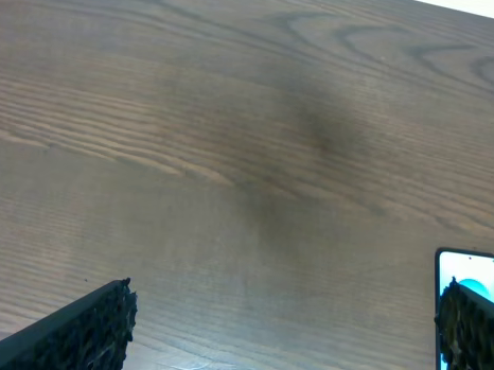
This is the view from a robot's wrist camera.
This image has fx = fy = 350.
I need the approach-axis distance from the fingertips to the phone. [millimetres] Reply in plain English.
The phone is 230 millimeters ahead.
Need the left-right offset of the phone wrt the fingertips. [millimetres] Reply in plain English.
Around 207 millimeters to the right.
